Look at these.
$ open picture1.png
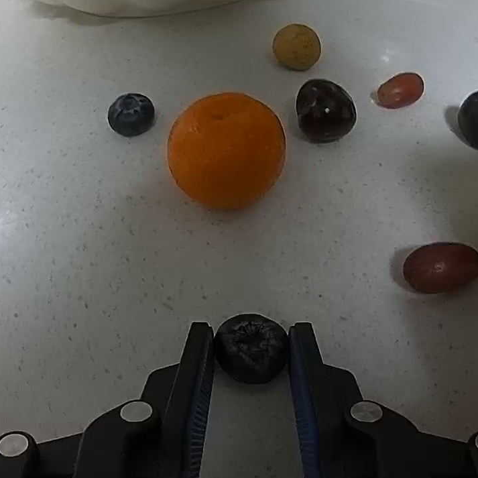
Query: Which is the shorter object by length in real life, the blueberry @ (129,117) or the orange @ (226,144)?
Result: The blueberry.
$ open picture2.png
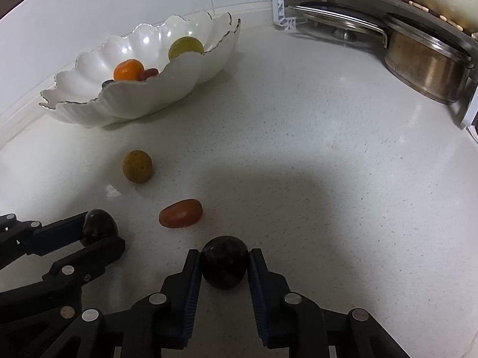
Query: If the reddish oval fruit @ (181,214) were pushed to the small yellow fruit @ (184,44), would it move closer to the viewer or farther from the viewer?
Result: Farther.
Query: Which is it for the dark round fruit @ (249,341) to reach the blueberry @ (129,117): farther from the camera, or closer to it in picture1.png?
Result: Farther.
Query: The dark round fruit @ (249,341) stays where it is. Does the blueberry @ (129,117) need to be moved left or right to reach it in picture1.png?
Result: Right.
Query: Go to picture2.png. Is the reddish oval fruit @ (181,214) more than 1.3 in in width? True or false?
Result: False.
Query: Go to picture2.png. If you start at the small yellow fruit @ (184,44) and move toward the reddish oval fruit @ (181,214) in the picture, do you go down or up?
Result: Down.
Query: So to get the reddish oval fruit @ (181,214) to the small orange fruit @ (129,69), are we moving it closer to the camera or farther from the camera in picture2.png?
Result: Farther.
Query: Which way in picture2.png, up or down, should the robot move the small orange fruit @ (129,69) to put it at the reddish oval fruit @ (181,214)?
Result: Down.
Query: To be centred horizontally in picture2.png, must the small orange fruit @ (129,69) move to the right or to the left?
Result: Right.
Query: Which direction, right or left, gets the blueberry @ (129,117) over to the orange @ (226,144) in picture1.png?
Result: Right.
